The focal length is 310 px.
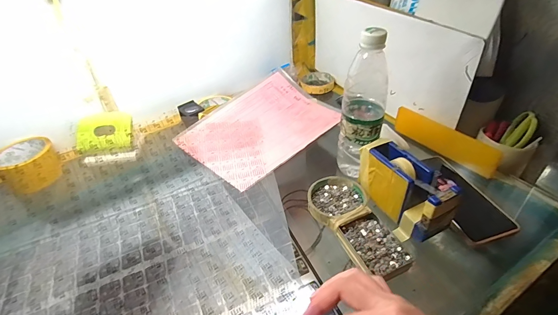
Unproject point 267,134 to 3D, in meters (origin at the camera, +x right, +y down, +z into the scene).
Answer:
(-0.023, -0.047, 0.624)

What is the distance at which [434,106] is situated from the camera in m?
0.558

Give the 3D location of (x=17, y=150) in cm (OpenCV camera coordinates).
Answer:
(-48.4, -1.4, 56.9)

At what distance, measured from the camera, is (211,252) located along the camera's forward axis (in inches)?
16.03

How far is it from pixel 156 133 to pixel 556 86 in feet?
2.239

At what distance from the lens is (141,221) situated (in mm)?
465

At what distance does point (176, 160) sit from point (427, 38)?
486mm

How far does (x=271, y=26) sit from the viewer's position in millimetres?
776

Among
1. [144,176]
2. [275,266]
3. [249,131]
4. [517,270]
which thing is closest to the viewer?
[275,266]

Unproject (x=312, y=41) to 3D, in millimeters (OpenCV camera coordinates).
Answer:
(87, -304, 813)

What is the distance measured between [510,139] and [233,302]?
20.33 inches

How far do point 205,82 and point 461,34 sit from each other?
1.919 ft

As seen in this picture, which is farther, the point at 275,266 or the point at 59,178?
the point at 59,178

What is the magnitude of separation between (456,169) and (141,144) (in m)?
0.568

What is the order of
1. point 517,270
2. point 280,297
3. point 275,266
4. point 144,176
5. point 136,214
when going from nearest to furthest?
1. point 280,297
2. point 275,266
3. point 517,270
4. point 136,214
5. point 144,176

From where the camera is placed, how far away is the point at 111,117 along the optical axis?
0.585m

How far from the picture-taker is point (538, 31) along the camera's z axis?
0.490 meters

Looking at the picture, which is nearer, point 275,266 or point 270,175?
point 275,266

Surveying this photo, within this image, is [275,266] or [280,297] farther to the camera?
[275,266]

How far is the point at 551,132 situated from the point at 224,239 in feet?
1.787

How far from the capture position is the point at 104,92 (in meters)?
0.608

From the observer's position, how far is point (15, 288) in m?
0.391

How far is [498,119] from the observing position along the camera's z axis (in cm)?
57.3
